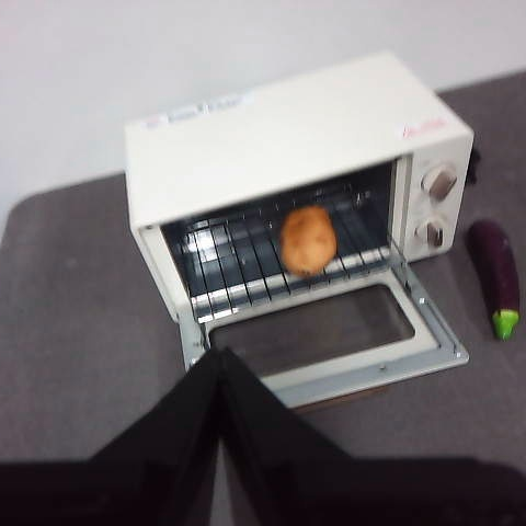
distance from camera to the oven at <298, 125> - 556 mm.
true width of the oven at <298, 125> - 358 mm.
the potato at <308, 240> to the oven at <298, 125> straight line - 131 mm.
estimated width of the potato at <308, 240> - 59 mm.
